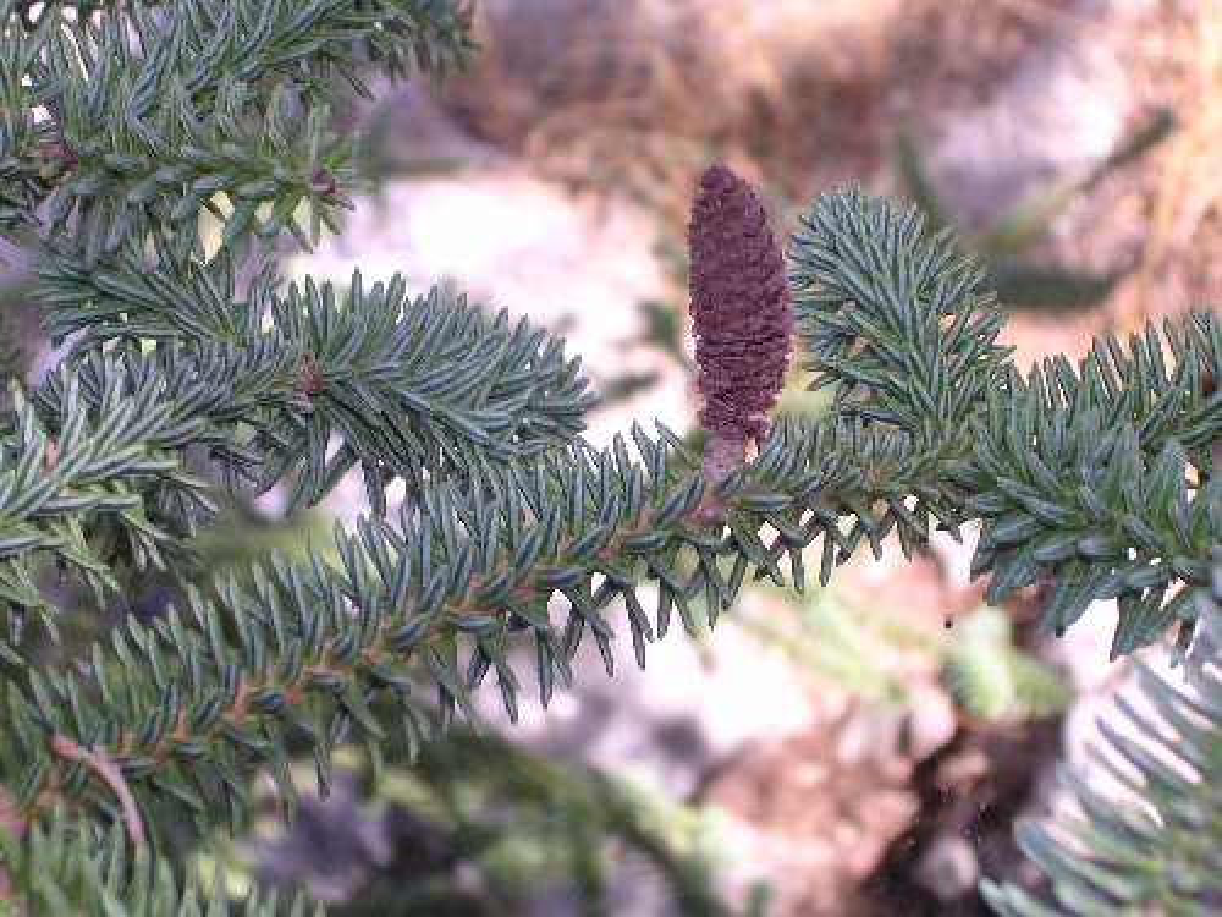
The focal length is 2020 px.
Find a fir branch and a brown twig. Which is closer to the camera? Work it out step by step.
Fir branch: pixel (348, 363), depth ≈ 37.3 cm
Brown twig: pixel (106, 778), depth ≈ 30.4 cm
Comparison: 30.4 < 37.3
Closer: brown twig
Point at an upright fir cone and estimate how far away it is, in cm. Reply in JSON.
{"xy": [736, 311], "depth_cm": 35.6}
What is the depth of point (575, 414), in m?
0.399
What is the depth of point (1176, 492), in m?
0.339
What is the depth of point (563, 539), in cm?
34.5
